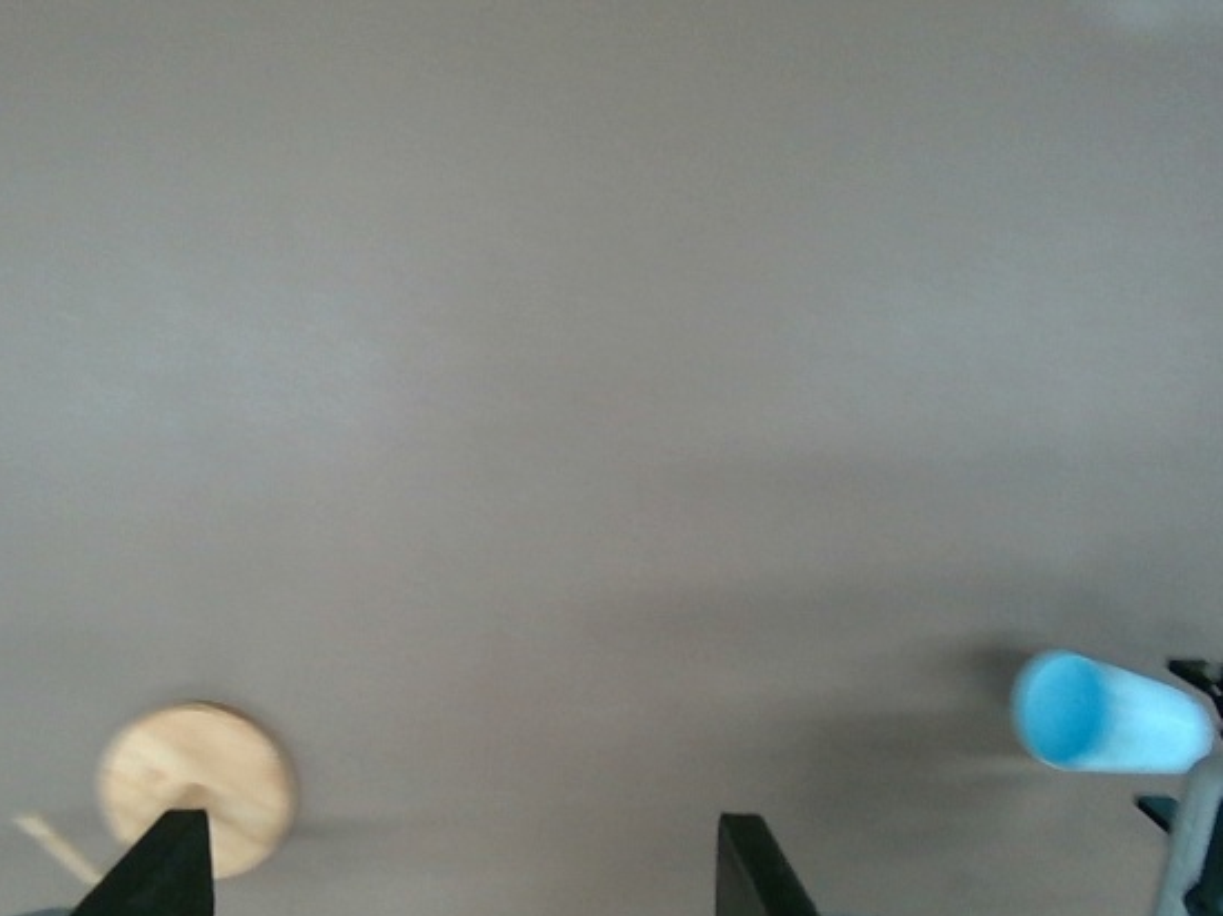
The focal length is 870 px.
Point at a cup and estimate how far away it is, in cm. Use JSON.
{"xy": [1086, 717], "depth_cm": 52.0}
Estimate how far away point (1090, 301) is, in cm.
56.5
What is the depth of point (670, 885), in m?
0.632
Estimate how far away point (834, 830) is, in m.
0.624
